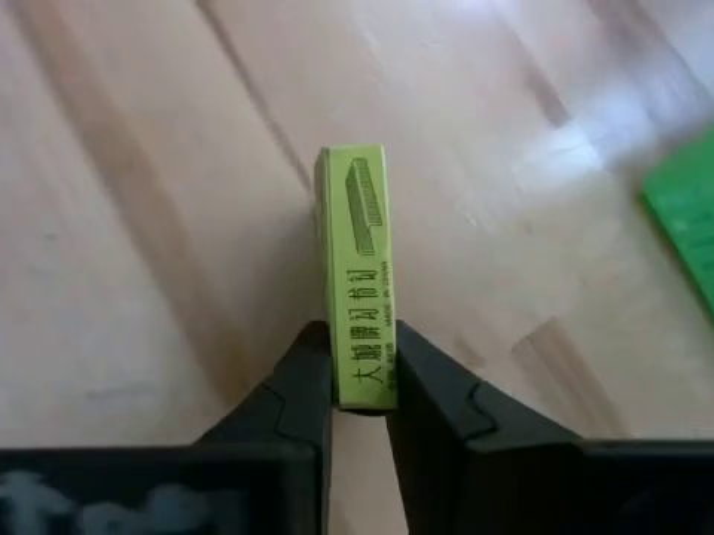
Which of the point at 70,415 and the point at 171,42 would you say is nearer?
the point at 70,415

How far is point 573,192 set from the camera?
0.15 metres

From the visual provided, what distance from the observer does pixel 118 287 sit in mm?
105

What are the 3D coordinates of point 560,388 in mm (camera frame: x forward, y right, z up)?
(131, 53, -32)

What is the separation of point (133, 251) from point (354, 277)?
0.178 ft

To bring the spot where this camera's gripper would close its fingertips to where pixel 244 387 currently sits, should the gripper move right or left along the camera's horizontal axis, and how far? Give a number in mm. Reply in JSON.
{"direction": "left", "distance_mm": 27}

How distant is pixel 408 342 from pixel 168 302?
5.5cm

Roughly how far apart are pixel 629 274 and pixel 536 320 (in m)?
0.04

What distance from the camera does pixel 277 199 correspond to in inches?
4.75

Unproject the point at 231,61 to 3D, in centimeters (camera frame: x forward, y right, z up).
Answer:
(12.6, -3.3, 5.5)

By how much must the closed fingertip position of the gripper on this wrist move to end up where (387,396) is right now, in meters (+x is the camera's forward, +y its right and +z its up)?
(-0.022, 0.004, -0.005)

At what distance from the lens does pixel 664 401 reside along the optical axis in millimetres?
139

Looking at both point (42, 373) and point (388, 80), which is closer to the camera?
point (42, 373)

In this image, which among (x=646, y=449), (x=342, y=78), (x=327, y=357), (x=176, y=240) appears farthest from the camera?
(x=342, y=78)

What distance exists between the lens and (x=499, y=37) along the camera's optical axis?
0.15m

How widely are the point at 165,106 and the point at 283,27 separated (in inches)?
1.60

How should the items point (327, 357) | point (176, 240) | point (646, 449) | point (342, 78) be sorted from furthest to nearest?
point (342, 78)
point (176, 240)
point (327, 357)
point (646, 449)

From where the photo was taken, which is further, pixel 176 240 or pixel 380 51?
pixel 380 51

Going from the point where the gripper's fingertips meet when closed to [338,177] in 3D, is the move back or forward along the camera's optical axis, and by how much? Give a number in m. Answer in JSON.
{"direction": "back", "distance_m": 0.017}

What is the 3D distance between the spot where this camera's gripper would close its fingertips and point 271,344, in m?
0.02

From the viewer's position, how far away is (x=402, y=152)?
0.439 ft

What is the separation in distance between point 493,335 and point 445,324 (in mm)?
13

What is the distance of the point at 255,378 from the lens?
10.9 cm

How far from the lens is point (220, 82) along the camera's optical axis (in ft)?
0.41

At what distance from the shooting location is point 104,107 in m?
0.11

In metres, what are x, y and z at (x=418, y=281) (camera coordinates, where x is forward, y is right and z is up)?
(0.126, 0.016, -0.004)
